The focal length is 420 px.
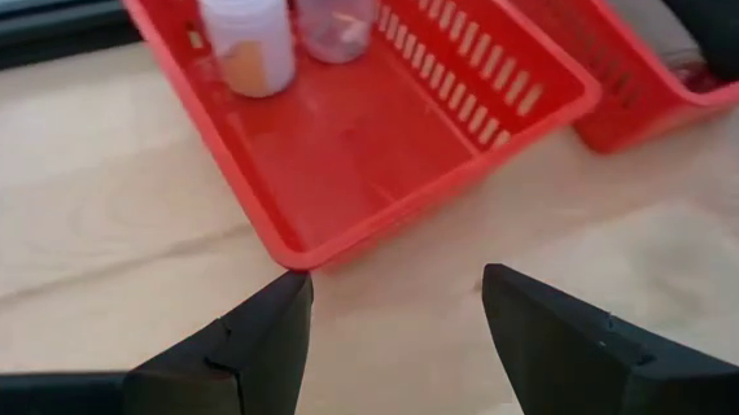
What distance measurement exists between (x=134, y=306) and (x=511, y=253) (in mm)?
146

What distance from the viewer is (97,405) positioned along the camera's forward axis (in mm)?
34

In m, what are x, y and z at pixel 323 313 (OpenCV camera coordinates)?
(-0.017, 0.039, 0.155)

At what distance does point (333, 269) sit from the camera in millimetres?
163

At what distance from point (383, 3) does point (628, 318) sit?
0.561 feet

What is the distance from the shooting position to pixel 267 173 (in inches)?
6.96

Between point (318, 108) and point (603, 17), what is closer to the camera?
point (603, 17)

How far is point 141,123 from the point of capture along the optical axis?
185mm

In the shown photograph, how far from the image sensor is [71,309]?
0.148 metres

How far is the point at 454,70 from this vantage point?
6.90 inches

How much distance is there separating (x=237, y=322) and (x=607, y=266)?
15.7cm

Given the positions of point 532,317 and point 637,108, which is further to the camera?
point 637,108

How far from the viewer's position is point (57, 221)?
162mm

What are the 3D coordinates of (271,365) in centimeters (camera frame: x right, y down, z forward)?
(-1.7, 2.7, 7.2)

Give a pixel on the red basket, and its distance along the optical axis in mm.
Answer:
(370, 162), 183 mm

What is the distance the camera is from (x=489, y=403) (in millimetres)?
147

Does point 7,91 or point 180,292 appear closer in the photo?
point 180,292

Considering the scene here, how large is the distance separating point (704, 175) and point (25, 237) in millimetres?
293
